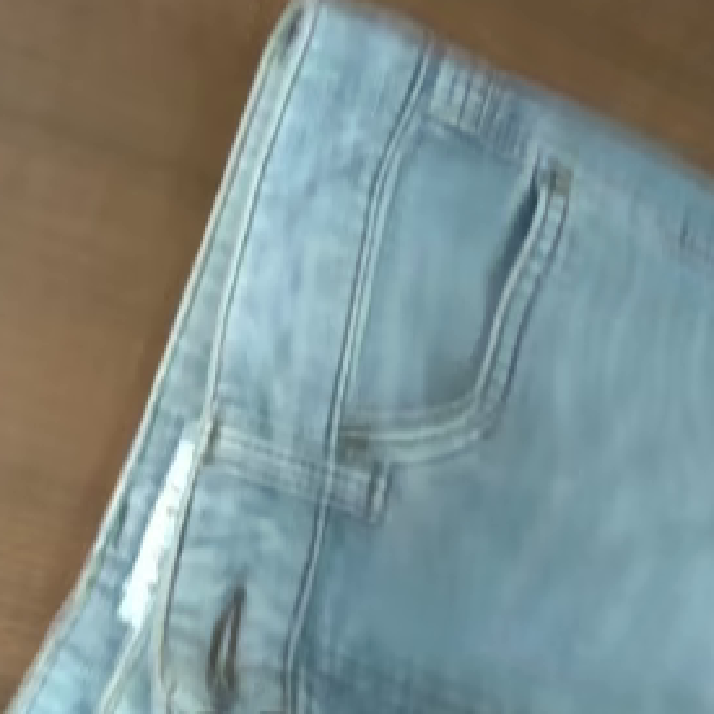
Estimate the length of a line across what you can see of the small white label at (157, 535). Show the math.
Physical size ≈ 5.3 cm
Edge pixels: (128, 623), (190, 436)
Size in pixels = √((190 - 128)² + (623 - 436)²) = 197 px
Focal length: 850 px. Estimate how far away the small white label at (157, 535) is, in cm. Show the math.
Distance from the camera = focal length · physical size / size in pixels = 850 · 5.3 / 197 = 22.9 cm
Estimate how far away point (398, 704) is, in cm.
23.9
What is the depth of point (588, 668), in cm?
25.9
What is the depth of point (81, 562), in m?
0.22
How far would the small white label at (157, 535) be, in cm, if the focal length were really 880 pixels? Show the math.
Distance from the camera = focal length · physical size / size in pixels = 880 · 5.3 / 197 = 23.7 cm
